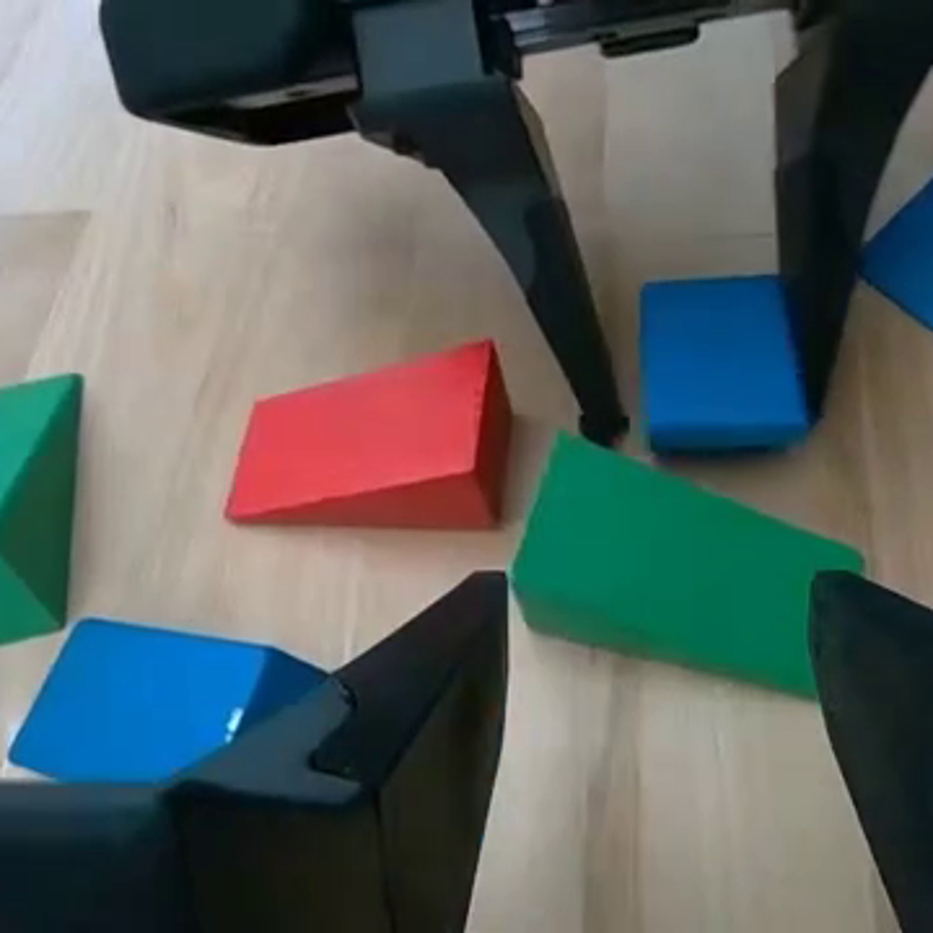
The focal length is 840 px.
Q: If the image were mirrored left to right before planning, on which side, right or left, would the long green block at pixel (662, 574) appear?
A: left
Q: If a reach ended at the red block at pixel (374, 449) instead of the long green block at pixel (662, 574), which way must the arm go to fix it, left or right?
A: right
